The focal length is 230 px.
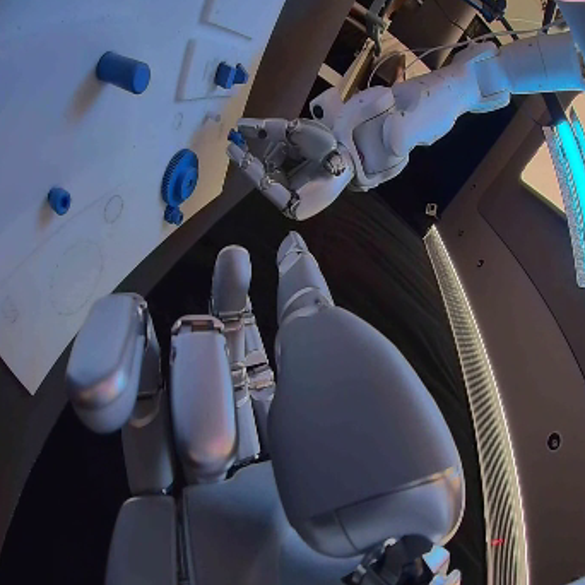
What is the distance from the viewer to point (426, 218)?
289.7 centimetres

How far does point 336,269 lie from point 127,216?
1223 mm

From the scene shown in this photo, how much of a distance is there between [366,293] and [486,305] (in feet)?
4.206

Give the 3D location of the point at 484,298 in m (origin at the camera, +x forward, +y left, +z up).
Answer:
(1.659, -1.747, 0.000)

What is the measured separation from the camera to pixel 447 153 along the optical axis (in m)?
2.529

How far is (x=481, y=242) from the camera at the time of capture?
1.940 m

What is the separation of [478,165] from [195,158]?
377.7 centimetres

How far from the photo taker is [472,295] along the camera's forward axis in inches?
71.47

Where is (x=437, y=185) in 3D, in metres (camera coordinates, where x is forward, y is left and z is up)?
(2.708, -1.969, 1.230)

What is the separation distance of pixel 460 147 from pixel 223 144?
3521 mm

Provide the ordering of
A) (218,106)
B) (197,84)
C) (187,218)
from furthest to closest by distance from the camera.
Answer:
(187,218)
(218,106)
(197,84)

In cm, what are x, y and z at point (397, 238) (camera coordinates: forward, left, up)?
(232.3, -112.9, 48.4)

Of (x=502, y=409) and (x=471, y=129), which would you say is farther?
(x=471, y=129)

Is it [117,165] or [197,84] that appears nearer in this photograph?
[117,165]

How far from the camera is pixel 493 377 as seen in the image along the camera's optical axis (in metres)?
1.281

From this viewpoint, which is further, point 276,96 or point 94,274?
point 276,96

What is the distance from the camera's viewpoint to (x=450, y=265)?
7.542 feet

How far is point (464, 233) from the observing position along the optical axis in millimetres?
2257

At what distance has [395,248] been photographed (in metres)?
2.118

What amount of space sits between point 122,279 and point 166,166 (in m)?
0.121

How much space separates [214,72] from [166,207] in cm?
14.5

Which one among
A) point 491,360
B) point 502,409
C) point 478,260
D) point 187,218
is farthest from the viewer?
point 478,260

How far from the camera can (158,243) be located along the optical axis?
294mm
